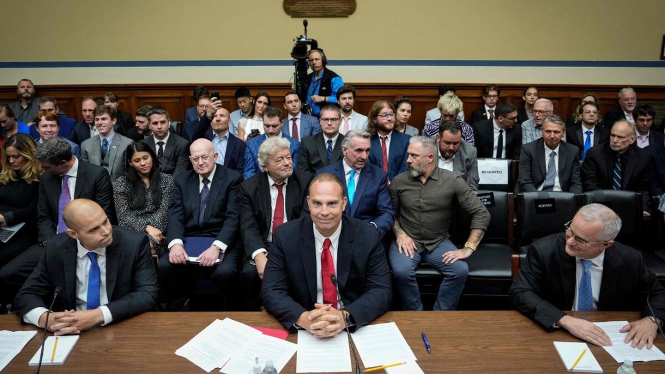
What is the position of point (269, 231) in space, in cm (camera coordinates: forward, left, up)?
(326, 47, -33)

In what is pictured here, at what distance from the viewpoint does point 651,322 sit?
73.0 inches

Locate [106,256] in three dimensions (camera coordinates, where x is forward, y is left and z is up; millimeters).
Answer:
(2176, 1126, -346)

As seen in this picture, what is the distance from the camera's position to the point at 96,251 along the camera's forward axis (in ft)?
7.13

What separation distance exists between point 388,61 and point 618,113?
3398 millimetres

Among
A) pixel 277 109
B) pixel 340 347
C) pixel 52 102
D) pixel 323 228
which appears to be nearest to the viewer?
pixel 340 347

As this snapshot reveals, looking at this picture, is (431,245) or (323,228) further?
(431,245)

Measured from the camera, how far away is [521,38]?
22.5ft

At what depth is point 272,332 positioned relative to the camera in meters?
1.87

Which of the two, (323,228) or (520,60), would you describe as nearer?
(323,228)

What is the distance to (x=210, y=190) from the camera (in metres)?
3.38

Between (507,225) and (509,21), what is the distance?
4.73 meters

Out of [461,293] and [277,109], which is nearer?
[461,293]

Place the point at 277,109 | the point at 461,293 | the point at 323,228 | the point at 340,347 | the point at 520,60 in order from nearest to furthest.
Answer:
the point at 340,347
the point at 323,228
the point at 461,293
the point at 277,109
the point at 520,60

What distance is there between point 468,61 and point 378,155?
3.59m

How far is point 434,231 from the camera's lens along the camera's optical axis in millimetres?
3195

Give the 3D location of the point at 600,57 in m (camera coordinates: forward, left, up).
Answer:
(6.86, -4.20, 2.04)

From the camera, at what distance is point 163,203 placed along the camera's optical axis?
3449mm

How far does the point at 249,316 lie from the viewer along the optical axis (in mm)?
1995

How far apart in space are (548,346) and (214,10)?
6.71 m

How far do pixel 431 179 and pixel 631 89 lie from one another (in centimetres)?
478

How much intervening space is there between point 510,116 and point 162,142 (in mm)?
3855

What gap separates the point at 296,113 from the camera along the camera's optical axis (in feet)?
16.9
